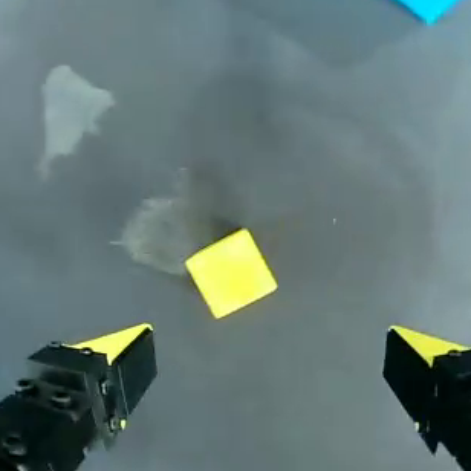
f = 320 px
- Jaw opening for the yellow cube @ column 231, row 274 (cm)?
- About 3.3 cm
